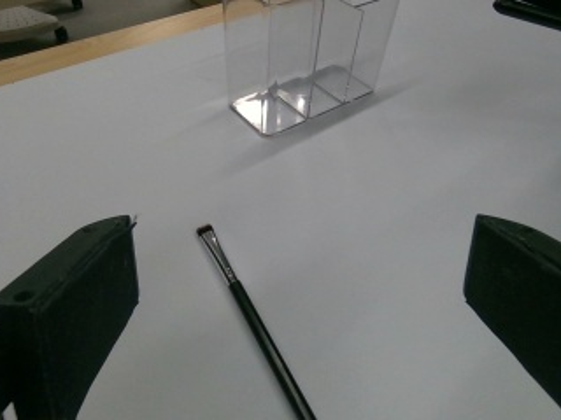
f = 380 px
1. The spot at pixel (332,361) — depth?
191 mm.
2. What's the distance from my viewpoint to the spot at pixel (225,371)?
183 mm.
3. How far back from the lens is the spot at pixel (293,230)?
244 mm.
4. I'd like the distance from the camera to the spot at pixel (453,20).
467 mm.
5. Is the gap between the camera and the spot at pixel (232,219) smaller than 100 mm?
No.
6. the depth at the spot at pixel (223,163)?
281 mm.
7. the camera and the spot at pixel (521,265) less than 120 mm apart?
Yes.
8. how far is the spot at pixel (332,361) from the spot at pixel (453,20) in real life
451 mm.
